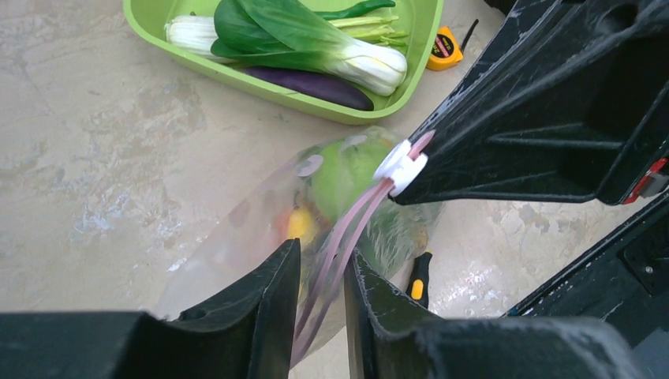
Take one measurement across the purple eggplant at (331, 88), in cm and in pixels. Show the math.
Actual size ≈ 15.1 cm
Endpoints: (256, 66), (373, 101)
Size in pixels = √((373 - 256)² + (101 - 66)²) = 122 px
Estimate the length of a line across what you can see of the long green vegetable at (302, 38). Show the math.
Actual size ≈ 23.1 cm
Endpoints: (214, 18), (406, 63)
Size in pixels = √((406 - 214)² + (63 - 18)²) = 197 px
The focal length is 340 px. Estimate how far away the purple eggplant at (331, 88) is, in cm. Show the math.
Depth = focal length × actual size / size in pixels = 340 × 15.1 / 122 = 42.1 cm
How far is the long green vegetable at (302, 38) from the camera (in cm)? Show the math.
Depth = focal length × actual size / size in pixels = 340 × 23.1 / 197 = 39.9 cm
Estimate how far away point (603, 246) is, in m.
0.468
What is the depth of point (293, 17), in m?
0.377
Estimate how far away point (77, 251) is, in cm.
39.0
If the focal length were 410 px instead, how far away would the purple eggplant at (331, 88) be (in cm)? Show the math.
Depth = focal length × actual size / size in pixels = 410 × 15.1 / 122 = 50.7 cm
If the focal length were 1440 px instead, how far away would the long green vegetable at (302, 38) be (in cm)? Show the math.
Depth = focal length × actual size / size in pixels = 1440 × 23.1 / 197 = 168.9 cm
